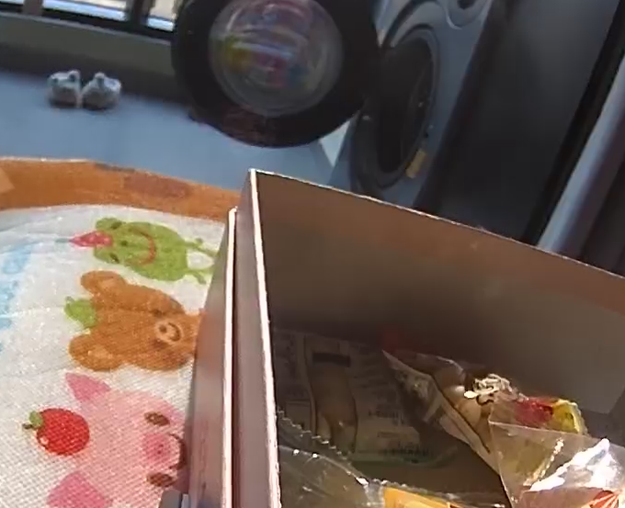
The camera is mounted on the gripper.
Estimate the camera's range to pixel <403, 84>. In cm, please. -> 148.3
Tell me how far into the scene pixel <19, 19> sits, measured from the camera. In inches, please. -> 85.7
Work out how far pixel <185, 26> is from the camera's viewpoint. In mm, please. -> 1594
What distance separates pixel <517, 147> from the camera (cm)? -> 101.0
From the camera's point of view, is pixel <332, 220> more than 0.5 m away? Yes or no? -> No
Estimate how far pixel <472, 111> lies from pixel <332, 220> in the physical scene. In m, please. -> 1.010
